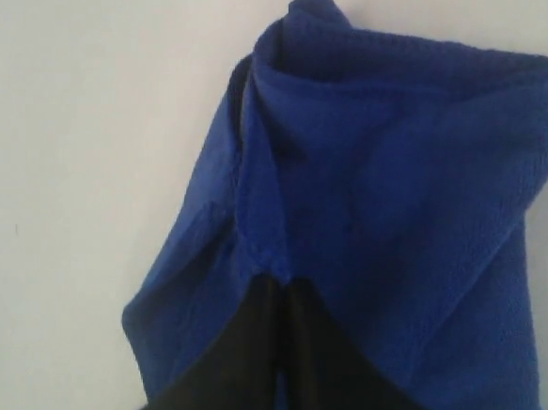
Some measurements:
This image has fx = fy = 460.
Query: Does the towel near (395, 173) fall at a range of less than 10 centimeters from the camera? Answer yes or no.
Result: No
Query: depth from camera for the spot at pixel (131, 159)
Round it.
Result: 25 centimeters from the camera.
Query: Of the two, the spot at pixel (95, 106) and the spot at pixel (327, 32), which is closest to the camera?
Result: I'd say the spot at pixel (327, 32).
